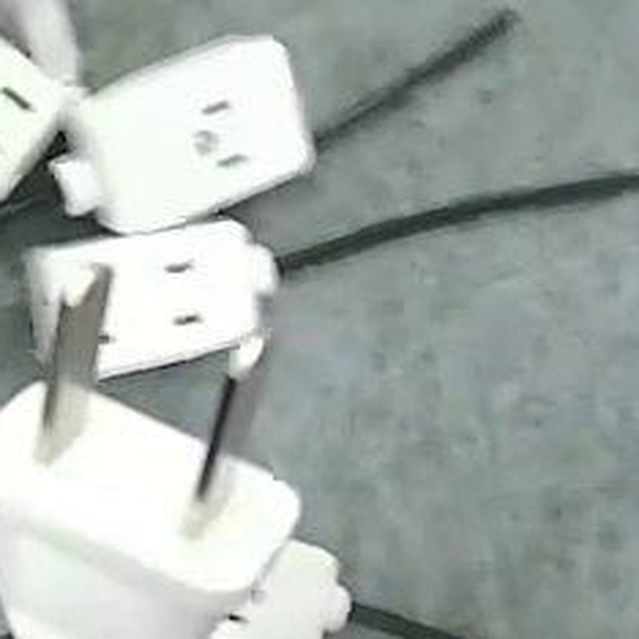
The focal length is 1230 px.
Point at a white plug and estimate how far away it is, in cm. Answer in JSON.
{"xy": [192, 288], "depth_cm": 28.6}
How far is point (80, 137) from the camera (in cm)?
27.3
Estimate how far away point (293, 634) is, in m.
0.294
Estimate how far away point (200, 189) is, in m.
0.280
